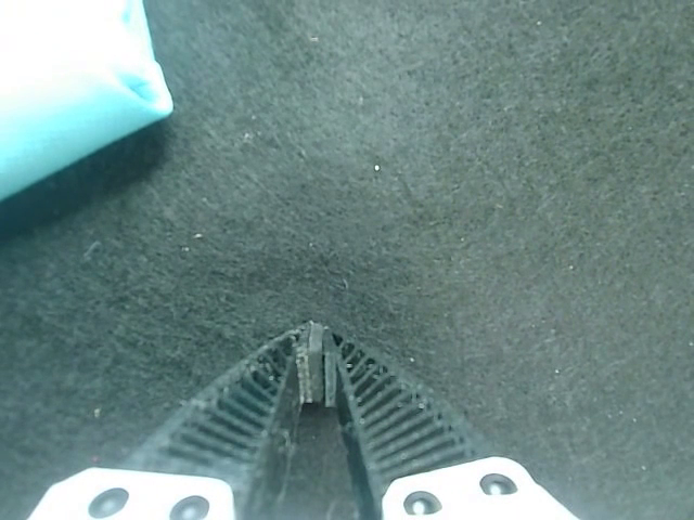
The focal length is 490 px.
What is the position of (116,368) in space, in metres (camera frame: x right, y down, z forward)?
(-0.064, 0.029, 0.130)

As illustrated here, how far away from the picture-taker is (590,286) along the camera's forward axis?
142 millimetres

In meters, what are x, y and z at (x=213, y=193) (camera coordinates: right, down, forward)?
(-0.039, -0.018, 0.130)

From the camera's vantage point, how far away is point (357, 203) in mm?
138

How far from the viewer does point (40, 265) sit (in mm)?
126

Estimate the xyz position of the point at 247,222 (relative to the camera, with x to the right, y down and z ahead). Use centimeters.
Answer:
(-3.0, -1.0, 13.1)

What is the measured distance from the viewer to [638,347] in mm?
143

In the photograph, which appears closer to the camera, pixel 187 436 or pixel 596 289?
pixel 187 436

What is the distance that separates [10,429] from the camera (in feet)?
0.421

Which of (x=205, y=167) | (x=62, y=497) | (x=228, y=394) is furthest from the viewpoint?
(x=205, y=167)

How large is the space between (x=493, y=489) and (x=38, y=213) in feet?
0.405

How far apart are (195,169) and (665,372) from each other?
0.145m

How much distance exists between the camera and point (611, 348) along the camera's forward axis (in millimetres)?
143

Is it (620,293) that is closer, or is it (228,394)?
(228,394)

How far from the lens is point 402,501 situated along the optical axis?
0.074 metres

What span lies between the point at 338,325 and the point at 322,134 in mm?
53

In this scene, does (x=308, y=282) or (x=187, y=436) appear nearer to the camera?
(x=187, y=436)

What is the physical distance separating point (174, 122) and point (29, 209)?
1.67 inches

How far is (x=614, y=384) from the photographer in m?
0.143

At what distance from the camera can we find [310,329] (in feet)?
0.410

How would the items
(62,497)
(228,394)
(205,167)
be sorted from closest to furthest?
(62,497)
(228,394)
(205,167)

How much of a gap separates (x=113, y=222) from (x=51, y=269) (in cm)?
2.0
